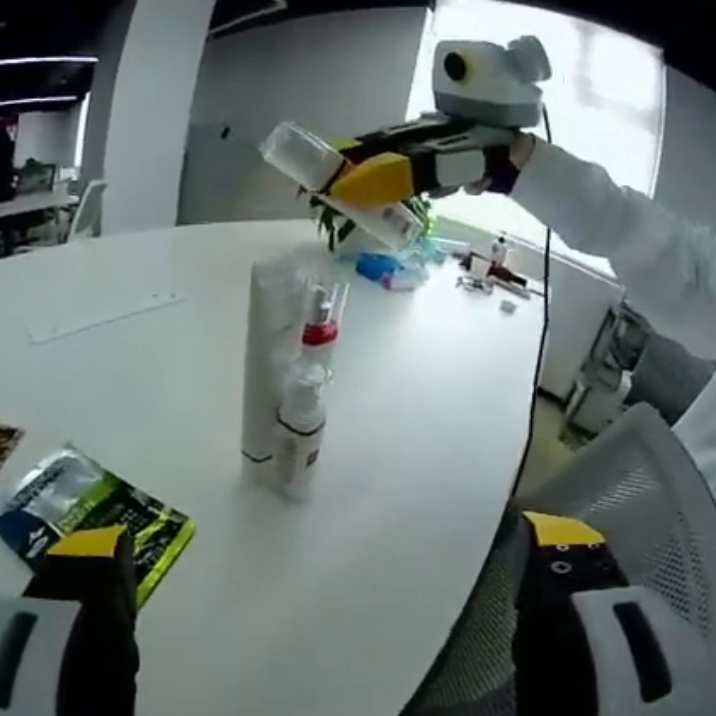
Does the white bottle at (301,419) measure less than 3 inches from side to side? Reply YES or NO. YES.
